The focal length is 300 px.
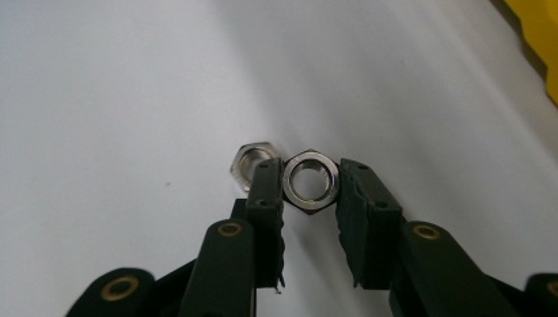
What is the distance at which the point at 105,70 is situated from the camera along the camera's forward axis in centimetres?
15.6

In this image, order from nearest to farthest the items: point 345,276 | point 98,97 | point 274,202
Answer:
point 274,202 < point 345,276 < point 98,97

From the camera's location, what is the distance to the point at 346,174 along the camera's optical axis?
3.56 inches

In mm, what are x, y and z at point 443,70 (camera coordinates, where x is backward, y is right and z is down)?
(-142, 80, -43)

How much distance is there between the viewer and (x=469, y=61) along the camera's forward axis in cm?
14.2

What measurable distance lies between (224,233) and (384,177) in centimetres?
8.6

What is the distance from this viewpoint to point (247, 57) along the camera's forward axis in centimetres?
15.2

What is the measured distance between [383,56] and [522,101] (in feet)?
0.218

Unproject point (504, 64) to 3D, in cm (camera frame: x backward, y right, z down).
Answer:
(-14.1, 10.9, -4.5)

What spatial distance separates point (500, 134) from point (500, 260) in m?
0.055

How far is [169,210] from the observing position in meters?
0.133

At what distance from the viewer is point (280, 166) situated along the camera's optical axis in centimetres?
9.6

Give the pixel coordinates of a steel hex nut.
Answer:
(296,192)

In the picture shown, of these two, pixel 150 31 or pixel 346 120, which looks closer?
pixel 346 120

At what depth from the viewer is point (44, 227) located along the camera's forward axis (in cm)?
13.6

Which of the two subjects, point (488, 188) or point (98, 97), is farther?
point (98, 97)

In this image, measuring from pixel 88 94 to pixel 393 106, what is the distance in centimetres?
15.3

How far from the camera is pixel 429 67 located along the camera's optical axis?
0.469ft
